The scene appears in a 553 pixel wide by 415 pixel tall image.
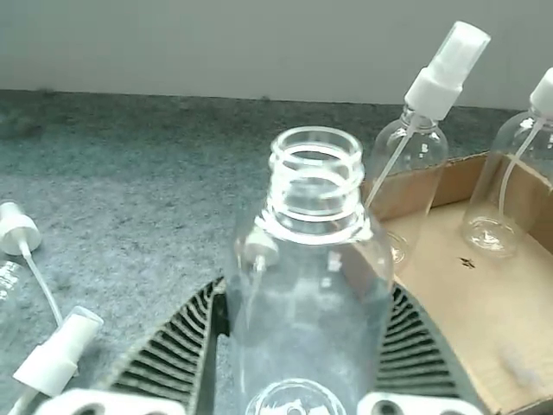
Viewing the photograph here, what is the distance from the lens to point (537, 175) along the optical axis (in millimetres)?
236

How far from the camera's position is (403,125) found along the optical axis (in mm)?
212

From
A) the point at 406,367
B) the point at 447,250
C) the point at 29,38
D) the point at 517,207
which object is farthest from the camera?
the point at 29,38

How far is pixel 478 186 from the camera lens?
0.272 meters

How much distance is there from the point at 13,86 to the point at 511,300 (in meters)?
0.532

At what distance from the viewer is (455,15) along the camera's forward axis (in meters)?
0.389

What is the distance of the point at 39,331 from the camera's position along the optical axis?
22.3cm

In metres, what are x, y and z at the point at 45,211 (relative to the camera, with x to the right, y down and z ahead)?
(-0.182, 0.002, 0.296)

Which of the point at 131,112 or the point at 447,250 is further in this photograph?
the point at 131,112

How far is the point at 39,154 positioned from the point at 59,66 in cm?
13.4

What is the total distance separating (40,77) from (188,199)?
27.1 cm

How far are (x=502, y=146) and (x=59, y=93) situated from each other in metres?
0.446

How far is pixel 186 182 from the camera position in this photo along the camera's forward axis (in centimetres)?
32.8

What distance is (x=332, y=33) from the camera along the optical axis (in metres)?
0.401

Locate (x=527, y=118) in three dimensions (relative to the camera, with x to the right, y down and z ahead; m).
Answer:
(0.142, -0.053, 0.231)

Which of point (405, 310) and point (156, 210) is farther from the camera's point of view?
point (156, 210)

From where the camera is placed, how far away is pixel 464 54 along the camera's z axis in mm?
180
